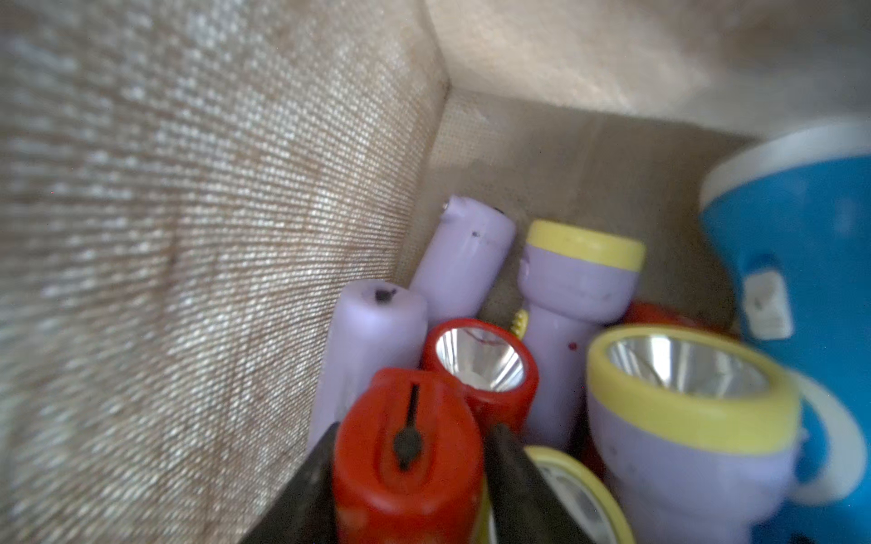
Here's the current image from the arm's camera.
Input: my fingertips and the red flashlight at (405, 471), less than 5 cm apart? True or false?
Output: true
